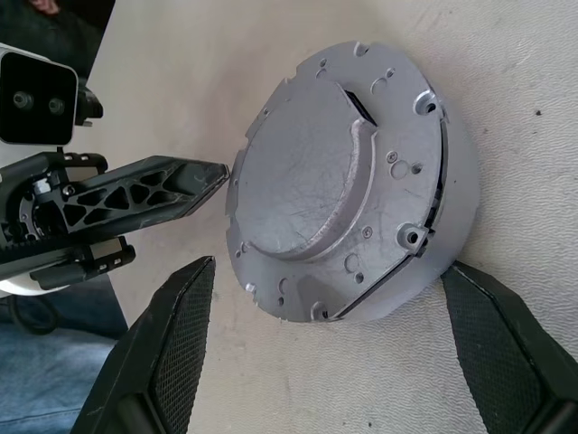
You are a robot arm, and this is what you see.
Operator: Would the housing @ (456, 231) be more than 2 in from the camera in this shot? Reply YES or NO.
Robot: YES
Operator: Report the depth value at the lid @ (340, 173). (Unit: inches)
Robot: 3.7 in
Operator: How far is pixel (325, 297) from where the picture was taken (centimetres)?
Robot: 9.5 cm
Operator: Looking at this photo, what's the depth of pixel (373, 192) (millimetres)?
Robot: 92 mm
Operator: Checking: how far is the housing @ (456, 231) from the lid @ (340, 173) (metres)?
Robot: 0.033 m
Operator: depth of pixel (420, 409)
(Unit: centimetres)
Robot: 10.6 cm
